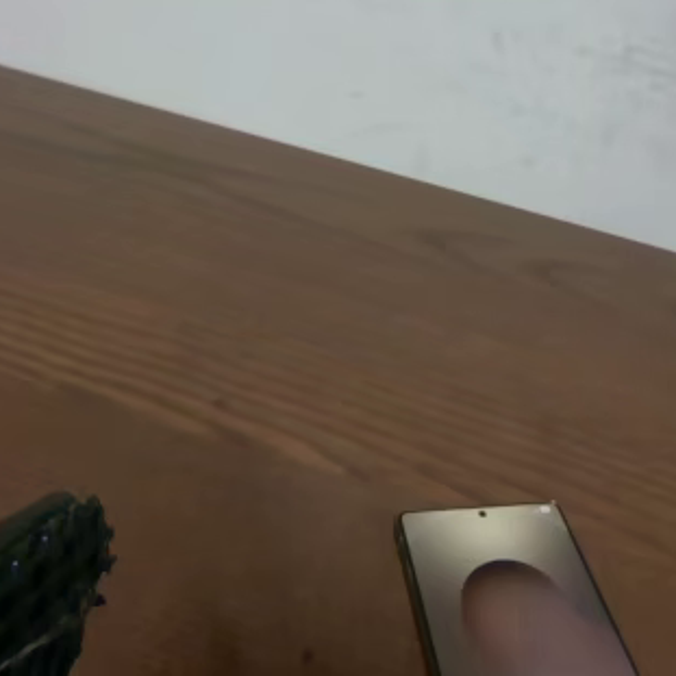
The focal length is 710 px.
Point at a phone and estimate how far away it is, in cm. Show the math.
Location: (514, 620)
Opposite edges: (411, 601), (596, 588)
Size in pixels = sqrt((596 - 411)^2 + (601 - 588)^2) = 185 px
Real size ≈ 7.6 cm
Depth = focal length * real size / size in pixels = 710 * 7.6 / 185 = 29.2 cm
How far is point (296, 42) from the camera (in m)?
0.579
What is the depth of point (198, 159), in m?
0.556
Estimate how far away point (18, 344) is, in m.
0.342
